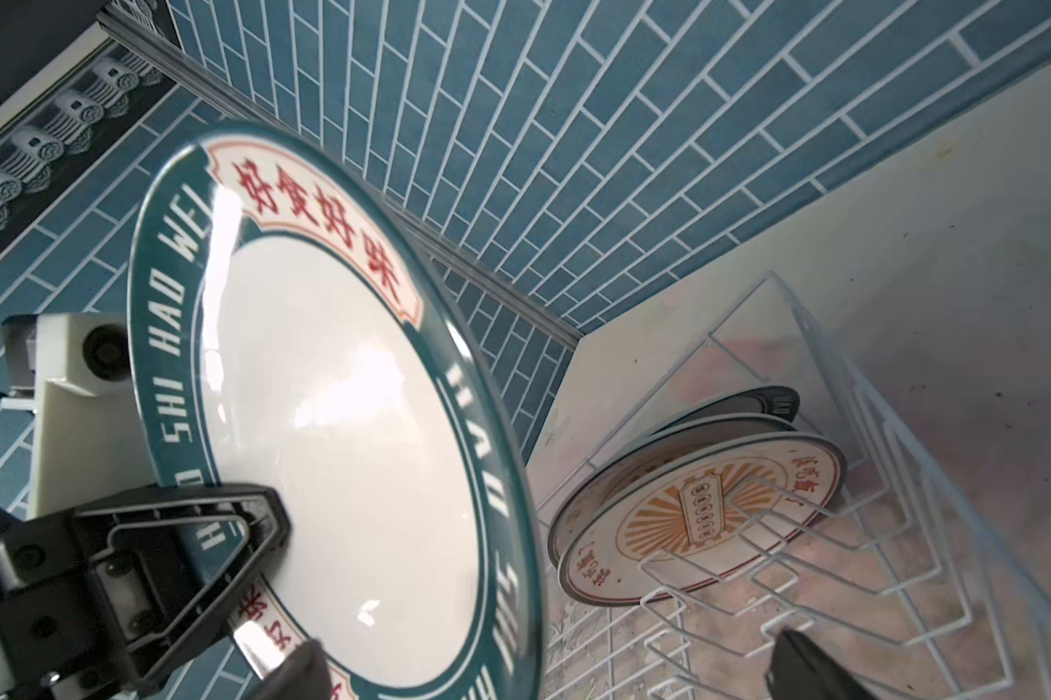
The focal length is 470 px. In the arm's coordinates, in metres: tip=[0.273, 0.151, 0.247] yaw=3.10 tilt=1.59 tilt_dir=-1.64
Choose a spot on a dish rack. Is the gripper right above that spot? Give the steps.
Dish rack: at (900, 580)
Where the gripper would land: (539, 659)
Gap right in the picture ≈ 0.022 m
Gap up in the picture ≈ 0.133 m
Picture right, in the arm's axes = (cos(yaw), sin(yaw)) = (cos(3.10), sin(3.10)) = (-0.999, 0.042)
Picture up, in the arm's axes = (-sin(yaw), cos(yaw)) = (-0.042, -0.999)
Move = gap right × picture right + gap up × picture up = 0.022 × (-0.999, 0.042) + 0.133 × (-0.042, -0.999) = (-0.028, -0.132) m
Goal = tip + move = (0.273, 0.151) + (-0.028, -0.132) = (0.245, 0.019) m
Length of the move = √((-0.028)² + (-0.132)²) = 0.135 m
Lined up (within 0.02 m)? 0.135 ≥ 0.02, so no
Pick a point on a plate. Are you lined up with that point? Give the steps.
Plate: at (315, 387)
Where the gripper would land: (539, 659)
Gap right in the picture ≈ -0.019 m
Gap up in the picture ≈ 0.065 m
Picture right, in the arm's axes = (cos(yaw), sin(yaw)) = (cos(3.10), sin(3.10)) = (-0.999, 0.042)
Picture up, in the arm's axes = (-sin(yaw), cos(yaw)) = (-0.042, -0.999)
Move = gap right × picture right + gap up × picture up = -0.019 × (-0.999, 0.042) + 0.065 × (-0.042, -0.999) = (0.016, -0.066) m
Goal = tip + move = (0.273, 0.151) + (0.016, -0.066) = (0.289, 0.085) m
Length of the move = √(0.016² + (-0.066)²) = 0.068 m
Lined up (within 0.02 m)? 0.068 ≥ 0.02, so no
